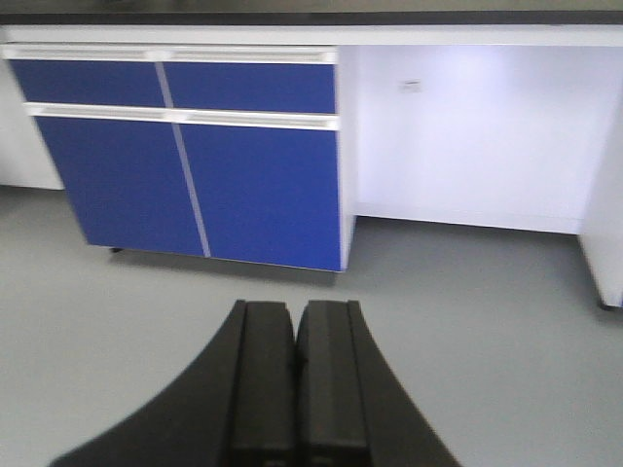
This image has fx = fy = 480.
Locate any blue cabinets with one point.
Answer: column 196, row 186
